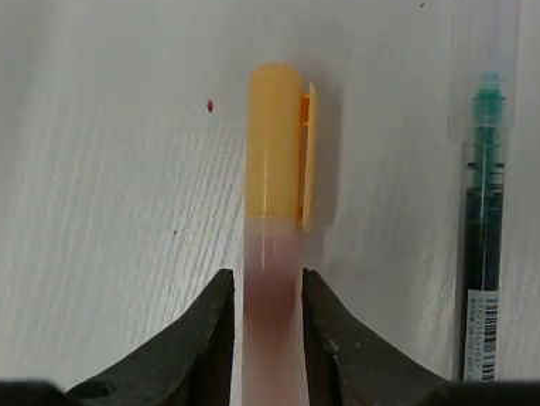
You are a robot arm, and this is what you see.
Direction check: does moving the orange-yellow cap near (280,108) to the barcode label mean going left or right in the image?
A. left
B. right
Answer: B
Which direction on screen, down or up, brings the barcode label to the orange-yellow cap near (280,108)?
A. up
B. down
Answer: A
